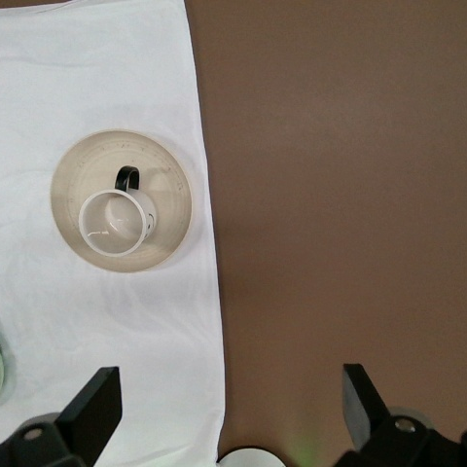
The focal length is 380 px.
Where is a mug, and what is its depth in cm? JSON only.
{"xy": [117, 224], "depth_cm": 59.8}
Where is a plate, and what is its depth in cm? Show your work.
Position in the image: (168, 185)
Edge pixels: (121, 130), (121, 272)
Span in pixels = 272 − 130 = 142 px
Physical span ≈ 22.6 cm
Depth = focal length × physical span ÷ span in pixels = 380 × 22.6 ÷ 142 = 60.5 cm
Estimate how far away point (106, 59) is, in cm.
56.9
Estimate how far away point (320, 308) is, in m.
0.641
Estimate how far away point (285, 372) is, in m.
0.665
